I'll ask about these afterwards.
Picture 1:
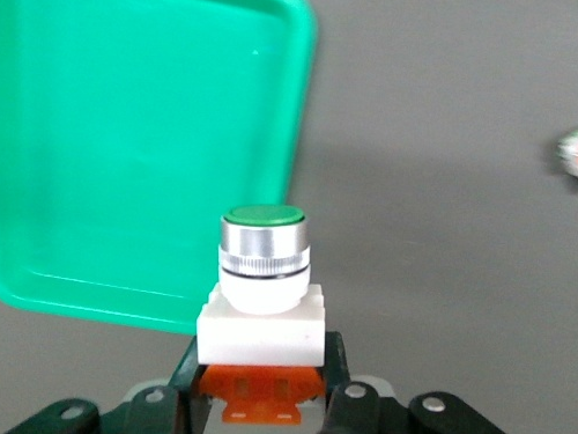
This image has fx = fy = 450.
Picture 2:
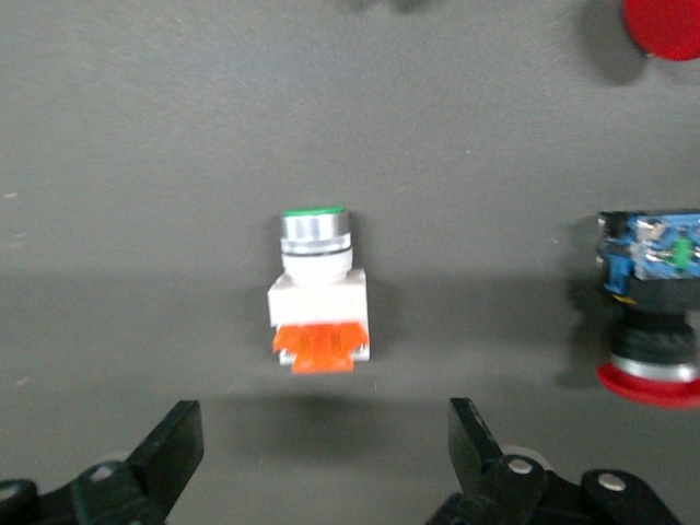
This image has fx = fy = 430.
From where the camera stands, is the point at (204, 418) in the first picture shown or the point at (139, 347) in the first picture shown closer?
the point at (204, 418) in the first picture shown

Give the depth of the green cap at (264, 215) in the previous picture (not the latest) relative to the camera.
13.4 cm

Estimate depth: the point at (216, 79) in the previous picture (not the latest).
38.3 cm

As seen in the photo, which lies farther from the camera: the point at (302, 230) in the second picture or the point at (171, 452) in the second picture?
the point at (302, 230) in the second picture

